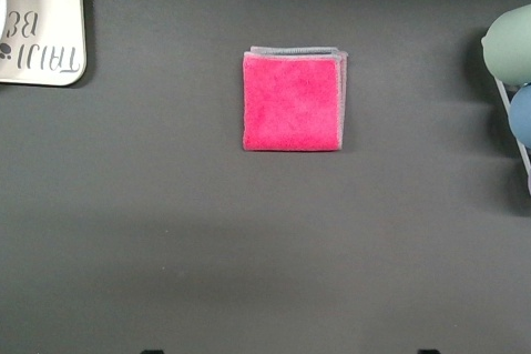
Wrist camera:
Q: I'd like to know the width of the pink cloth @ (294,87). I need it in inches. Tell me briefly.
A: 4.6 inches wide.
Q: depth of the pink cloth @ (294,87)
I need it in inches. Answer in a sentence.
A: I'd estimate 20.0 inches.
